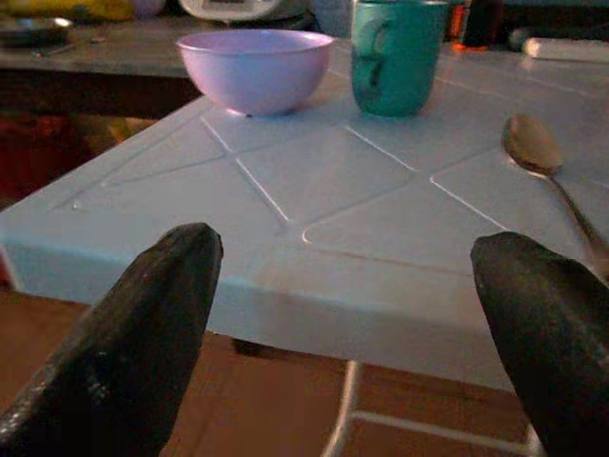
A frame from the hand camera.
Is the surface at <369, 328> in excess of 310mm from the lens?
No.
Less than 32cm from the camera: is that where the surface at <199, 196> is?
Yes.
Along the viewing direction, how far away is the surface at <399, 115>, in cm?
Roughly 34.3cm.
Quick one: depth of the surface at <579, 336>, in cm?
Roughly 6.3cm.
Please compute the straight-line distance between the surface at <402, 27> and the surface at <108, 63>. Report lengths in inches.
Roughly 19.5in.
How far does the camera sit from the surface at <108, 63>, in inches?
Roughly 23.5in.
